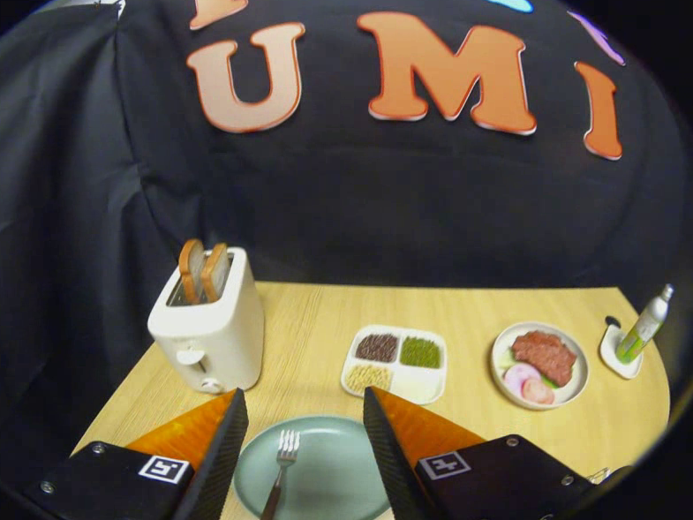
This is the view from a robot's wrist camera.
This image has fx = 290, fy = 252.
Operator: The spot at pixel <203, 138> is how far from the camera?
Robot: Around 0.621 meters.
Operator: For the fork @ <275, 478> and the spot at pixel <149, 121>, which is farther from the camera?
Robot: The spot at pixel <149, 121>.
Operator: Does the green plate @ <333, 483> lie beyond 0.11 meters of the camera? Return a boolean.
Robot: True
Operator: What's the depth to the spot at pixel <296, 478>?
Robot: Around 0.245 meters.
